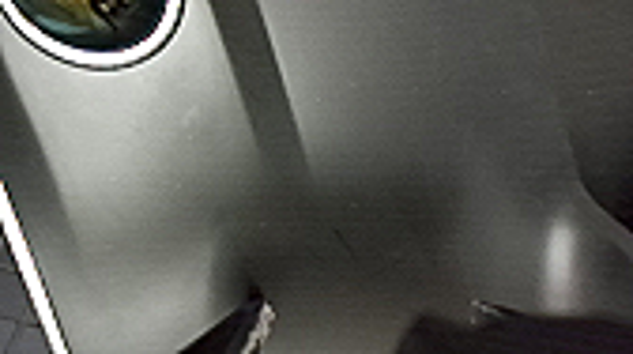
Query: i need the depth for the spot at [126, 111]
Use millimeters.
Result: The depth is 115 millimeters.
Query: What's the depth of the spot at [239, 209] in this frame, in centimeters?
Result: Roughly 12.9 centimeters.
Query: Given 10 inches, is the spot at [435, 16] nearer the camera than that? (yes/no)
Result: yes
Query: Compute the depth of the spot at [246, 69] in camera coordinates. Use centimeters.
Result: Somewhere near 12.4 centimeters.
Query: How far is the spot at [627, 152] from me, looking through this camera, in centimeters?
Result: It's 19.7 centimeters away.
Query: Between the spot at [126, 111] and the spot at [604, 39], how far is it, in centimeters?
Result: The distance is about 25.0 centimeters.
